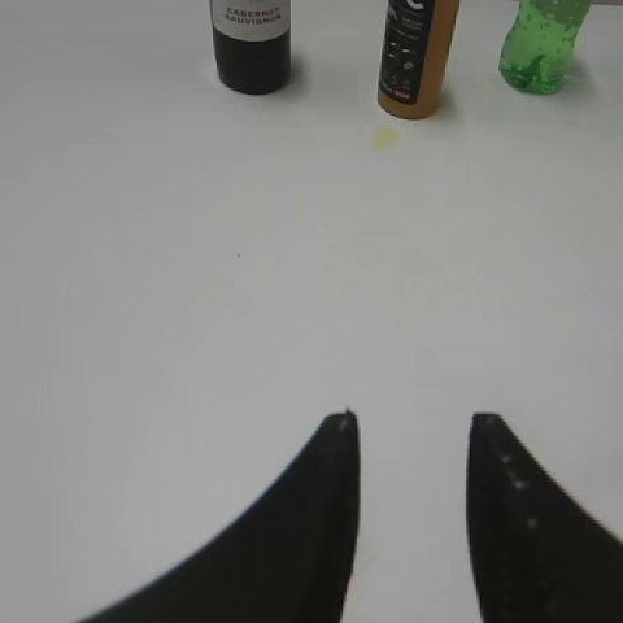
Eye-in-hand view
> Would the gripper still be short of the bottle near 251,29 after advancing 8 inches in the direction it points?
Yes
> Looking at the image, does the bottle near 251,29 sit to the right of the end effector?
No
> in gripper-cam coordinates, is the bottle near 251,29 an up move or a down move? Use a full sentence.
The gripper, to aim squarely at the bottle near 251,29, must move in the image up.
